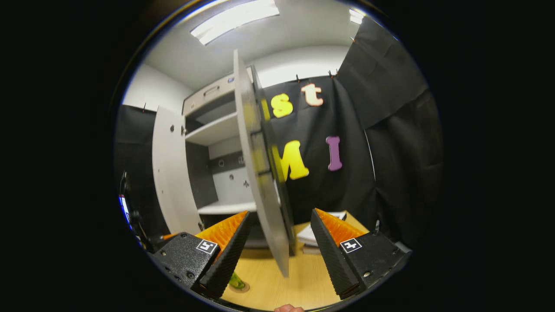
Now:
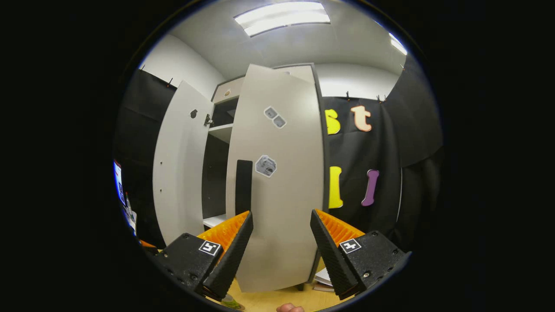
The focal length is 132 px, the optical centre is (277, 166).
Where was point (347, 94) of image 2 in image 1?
[296, 77]
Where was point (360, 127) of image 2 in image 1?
[311, 103]
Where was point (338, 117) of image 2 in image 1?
[290, 99]
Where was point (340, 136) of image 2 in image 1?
[294, 115]
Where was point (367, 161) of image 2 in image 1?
[324, 130]
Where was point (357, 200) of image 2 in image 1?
[323, 166]
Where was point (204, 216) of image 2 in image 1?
[197, 207]
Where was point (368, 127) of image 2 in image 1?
[320, 101]
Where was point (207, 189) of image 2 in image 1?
[195, 183]
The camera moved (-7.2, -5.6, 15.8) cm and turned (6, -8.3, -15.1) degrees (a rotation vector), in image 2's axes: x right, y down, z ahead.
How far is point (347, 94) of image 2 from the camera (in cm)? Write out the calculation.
Same point in image 1: (296, 77)
Lens distortion: too large to triangulate
Depth by eye ~ 92.2 cm
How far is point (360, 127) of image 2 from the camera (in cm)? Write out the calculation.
Same point in image 1: (311, 103)
Lens distortion: too large to triangulate
Depth by eye ~ 85.0 cm
